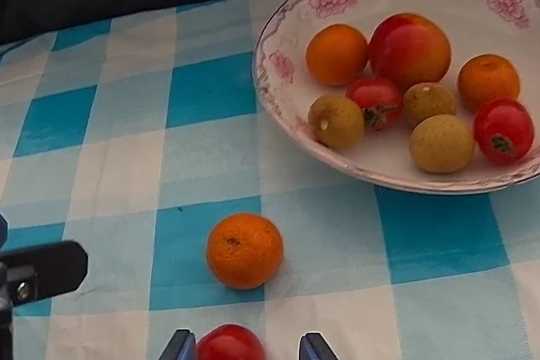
Would you say the small red tomato located at <232, 358> or the flowered plate located at <485, 13> is farther from the camera?
A: the small red tomato
B: the flowered plate
=> B: the flowered plate
Planning a pinch grasp: is the orange located at <242, 245> narrower than the 53 millimeters finger gap?
A: No
B: Yes
=> B: Yes
Please compute the straight-line distance between the flowered plate located at <485, 13> and the orange located at <242, 245>.
A: 103 millimeters
B: 211 millimeters
C: 886 millimeters
D: 432 millimeters
=> B: 211 millimeters
